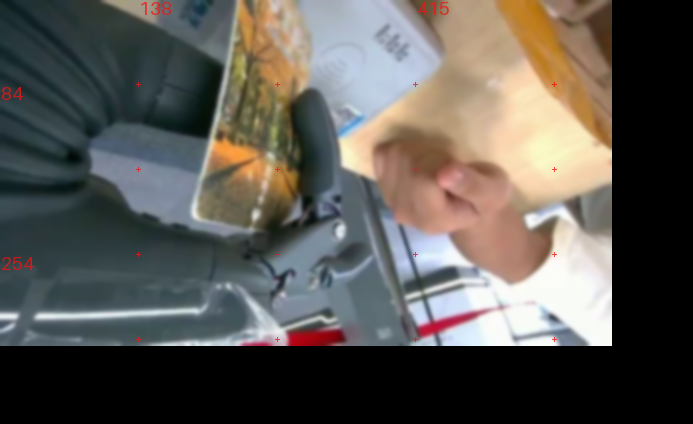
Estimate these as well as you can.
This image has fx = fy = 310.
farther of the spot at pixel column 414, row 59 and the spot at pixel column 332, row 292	The spot at pixel column 332, row 292
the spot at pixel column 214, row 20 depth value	13 centimetres
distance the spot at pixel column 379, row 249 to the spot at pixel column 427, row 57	134 centimetres
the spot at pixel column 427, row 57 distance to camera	15 centimetres
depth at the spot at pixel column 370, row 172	30 centimetres
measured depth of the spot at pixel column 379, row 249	140 centimetres
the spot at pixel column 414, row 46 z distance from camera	15 centimetres
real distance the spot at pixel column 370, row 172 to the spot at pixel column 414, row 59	16 centimetres
